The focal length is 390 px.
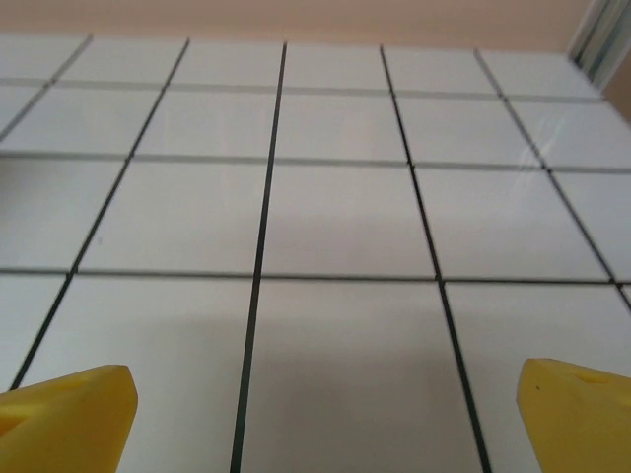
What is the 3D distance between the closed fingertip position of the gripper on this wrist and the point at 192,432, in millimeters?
95

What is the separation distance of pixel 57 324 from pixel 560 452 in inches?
8.16

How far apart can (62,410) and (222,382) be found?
108 millimetres

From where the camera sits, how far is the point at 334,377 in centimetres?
17.6

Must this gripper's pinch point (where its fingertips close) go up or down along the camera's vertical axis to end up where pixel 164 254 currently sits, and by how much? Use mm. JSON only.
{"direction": "up", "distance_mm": 27}

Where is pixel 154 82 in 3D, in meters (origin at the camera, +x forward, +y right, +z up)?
(0.345, -0.144, 0.141)

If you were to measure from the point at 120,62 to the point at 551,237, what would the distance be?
0.393 meters

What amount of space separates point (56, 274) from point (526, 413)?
22.3cm

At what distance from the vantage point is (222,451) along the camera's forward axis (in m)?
0.155

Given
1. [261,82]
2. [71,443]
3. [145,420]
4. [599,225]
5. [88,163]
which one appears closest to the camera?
[71,443]

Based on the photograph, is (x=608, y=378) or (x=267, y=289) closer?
(x=608, y=378)

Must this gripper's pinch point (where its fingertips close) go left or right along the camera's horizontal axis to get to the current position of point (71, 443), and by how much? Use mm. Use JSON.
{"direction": "left", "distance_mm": 48}

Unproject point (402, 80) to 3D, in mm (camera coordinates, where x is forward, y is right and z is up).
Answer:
(361, 82, 149)

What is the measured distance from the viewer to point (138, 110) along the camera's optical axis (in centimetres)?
31.4

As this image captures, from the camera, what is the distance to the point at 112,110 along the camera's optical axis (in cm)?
31.3

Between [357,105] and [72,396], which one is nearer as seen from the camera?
[72,396]

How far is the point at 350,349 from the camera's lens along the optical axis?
7.31 inches

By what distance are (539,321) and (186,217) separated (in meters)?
0.206

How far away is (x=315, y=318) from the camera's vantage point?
0.196 metres

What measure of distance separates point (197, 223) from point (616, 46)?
0.436m

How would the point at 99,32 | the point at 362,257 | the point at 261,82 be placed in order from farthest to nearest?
the point at 99,32, the point at 261,82, the point at 362,257

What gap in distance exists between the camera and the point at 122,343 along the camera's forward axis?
183mm

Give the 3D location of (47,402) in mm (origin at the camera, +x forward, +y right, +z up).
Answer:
(72, -50, -30)

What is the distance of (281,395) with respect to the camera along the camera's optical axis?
170mm

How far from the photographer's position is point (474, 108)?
333mm

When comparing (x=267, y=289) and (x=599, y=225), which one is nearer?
(x=267, y=289)

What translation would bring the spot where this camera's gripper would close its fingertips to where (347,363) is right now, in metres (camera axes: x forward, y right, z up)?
(0.088, 0.013, -0.023)
